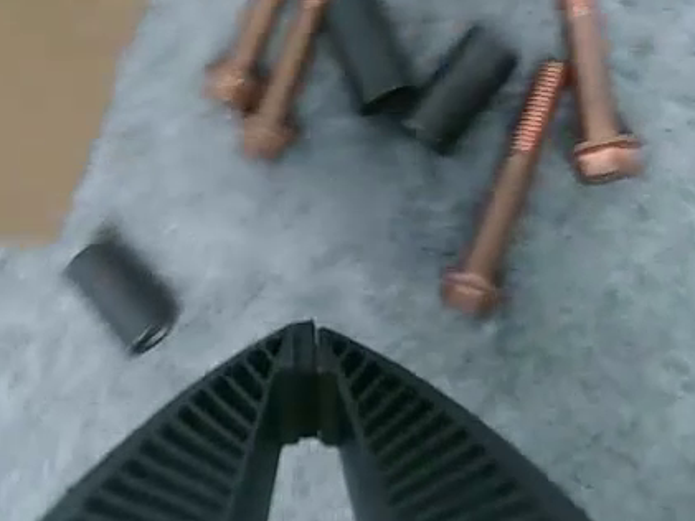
Prompt: Tell me the distance from the viewpoint to pixel <12, 436>. Answer in a sentence.
Response: It's about 254 mm away.

Prompt: Tell me which of pixel <398, 136> and pixel <174, 459> sits nearer to the lens. Answer in a sentence.
Response: Pixel <174, 459> is the nearer one.

Prompt: What's the range from the camera to pixel <461, 256>? Tell me briefly.
Response: Depth: 208 mm.

